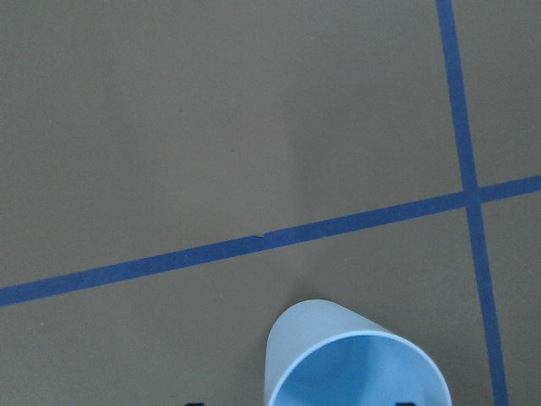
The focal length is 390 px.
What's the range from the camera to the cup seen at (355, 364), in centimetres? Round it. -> Somewhere near 23 centimetres.
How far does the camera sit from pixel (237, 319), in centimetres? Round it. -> Approximately 23 centimetres.
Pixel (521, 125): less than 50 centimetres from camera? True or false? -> True
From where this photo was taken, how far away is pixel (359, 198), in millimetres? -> The depth is 235 millimetres.
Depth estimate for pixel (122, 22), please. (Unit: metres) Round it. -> Looks like 0.21 metres.
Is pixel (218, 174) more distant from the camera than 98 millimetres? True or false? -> True
